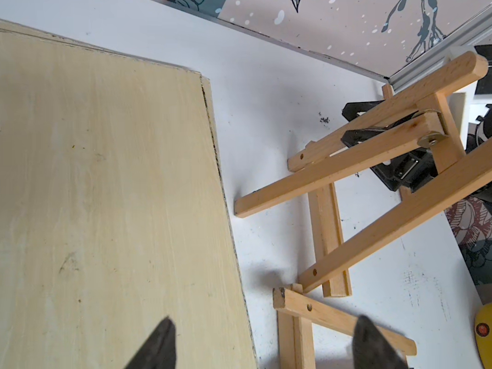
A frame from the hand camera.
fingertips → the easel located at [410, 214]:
20 cm
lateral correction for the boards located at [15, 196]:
Left
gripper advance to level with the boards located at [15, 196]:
13 cm
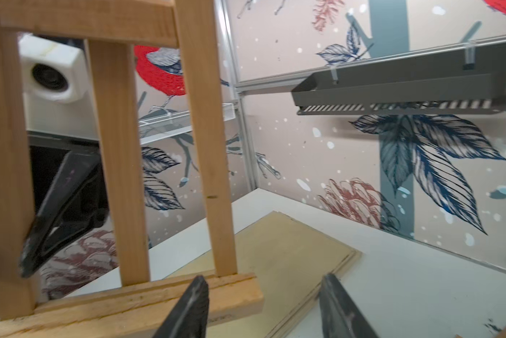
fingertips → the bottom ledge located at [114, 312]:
12 cm
